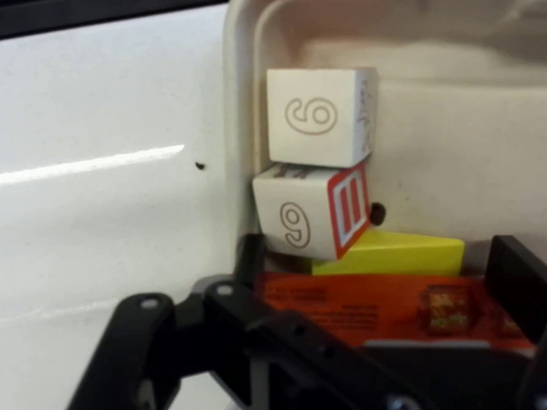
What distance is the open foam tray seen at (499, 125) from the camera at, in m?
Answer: 0.148 m, roughly.
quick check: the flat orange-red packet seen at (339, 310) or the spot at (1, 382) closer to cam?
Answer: The flat orange-red packet seen at (339, 310).
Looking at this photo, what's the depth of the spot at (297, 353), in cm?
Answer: Somewhere near 8.4 cm.
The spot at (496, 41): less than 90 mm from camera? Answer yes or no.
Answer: no
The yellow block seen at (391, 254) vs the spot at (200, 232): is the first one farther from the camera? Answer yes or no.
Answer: no
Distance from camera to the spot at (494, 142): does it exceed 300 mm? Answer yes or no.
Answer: no
